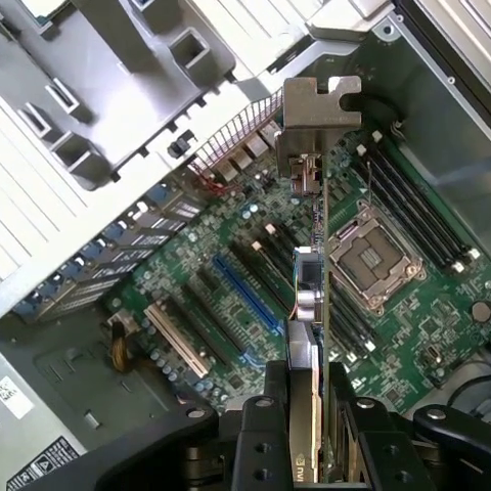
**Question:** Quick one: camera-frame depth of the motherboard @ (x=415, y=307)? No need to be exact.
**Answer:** 40 cm from the camera.

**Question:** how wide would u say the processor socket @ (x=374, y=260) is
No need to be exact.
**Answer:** Around 8 cm, I'd say.

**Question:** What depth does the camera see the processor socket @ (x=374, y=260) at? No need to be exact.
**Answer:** 40 cm from the camera.

